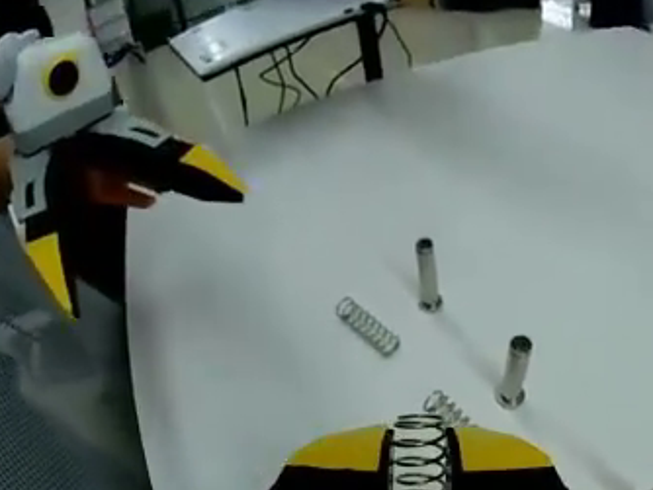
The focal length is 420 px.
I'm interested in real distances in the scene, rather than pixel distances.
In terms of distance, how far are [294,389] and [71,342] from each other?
21.0cm

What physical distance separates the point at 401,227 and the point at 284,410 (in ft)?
0.61

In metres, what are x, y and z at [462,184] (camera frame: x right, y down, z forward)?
(0.130, -0.059, 0.384)

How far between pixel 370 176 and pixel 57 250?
0.31 m

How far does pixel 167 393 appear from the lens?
282 mm

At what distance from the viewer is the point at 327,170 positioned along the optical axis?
1.493 ft

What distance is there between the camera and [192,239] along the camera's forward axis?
41.9 cm

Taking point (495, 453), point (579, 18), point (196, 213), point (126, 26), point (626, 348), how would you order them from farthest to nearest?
point (126, 26)
point (579, 18)
point (196, 213)
point (626, 348)
point (495, 453)

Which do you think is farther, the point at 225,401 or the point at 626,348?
the point at 225,401

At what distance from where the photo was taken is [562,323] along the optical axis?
0.24 m

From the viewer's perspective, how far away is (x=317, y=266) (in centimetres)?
34.4

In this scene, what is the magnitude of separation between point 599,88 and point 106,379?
2.364 feet

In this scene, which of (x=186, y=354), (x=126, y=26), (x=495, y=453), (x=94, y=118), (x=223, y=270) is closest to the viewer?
(x=495, y=453)

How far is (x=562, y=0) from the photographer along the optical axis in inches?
150.87

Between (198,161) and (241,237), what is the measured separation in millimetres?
161

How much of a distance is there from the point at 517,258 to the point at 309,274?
0.17 m

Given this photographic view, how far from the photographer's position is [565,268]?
276 mm

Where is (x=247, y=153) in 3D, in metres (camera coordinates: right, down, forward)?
(-0.107, -0.120, 0.538)

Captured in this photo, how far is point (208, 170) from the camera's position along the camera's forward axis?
24.2 centimetres

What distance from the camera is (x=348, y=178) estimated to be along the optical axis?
43.3 centimetres

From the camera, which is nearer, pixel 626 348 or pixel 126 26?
pixel 626 348

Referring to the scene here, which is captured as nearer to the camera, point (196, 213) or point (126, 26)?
point (196, 213)

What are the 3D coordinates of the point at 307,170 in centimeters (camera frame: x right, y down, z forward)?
(-2.2, -8.4, 46.7)
